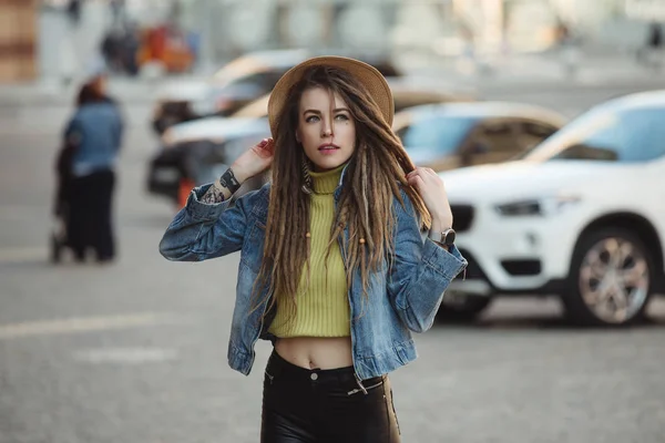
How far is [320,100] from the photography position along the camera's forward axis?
4.57 metres

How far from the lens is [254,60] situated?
3572cm

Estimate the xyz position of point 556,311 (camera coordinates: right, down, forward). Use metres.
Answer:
(1.70, 0.68, 13.26)

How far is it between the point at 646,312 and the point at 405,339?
8702 millimetres

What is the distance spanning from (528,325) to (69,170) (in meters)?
5.91

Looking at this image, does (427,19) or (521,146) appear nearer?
(521,146)

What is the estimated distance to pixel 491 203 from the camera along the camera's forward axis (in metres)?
11.9

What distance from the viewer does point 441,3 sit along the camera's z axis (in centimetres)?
7375

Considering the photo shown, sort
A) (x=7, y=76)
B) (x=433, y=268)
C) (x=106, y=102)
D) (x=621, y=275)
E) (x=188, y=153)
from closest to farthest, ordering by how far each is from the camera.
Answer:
(x=433, y=268)
(x=621, y=275)
(x=106, y=102)
(x=188, y=153)
(x=7, y=76)

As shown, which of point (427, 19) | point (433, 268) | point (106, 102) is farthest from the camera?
point (427, 19)

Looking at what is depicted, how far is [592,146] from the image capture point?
42.0 ft

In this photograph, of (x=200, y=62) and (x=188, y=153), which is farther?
(x=200, y=62)

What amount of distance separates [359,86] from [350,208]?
32 cm

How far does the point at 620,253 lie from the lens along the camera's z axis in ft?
39.3

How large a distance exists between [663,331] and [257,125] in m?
11.5

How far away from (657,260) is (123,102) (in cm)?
3494

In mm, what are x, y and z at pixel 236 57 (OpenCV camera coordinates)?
(-3463, -5945, 63344)

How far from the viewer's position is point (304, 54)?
38.8m

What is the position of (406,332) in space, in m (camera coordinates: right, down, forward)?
(0.19, 0.29, 4.62)

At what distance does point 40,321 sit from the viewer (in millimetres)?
12422

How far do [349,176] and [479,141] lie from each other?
1229 centimetres

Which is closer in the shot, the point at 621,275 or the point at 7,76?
the point at 621,275

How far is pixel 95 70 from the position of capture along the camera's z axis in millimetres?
17031
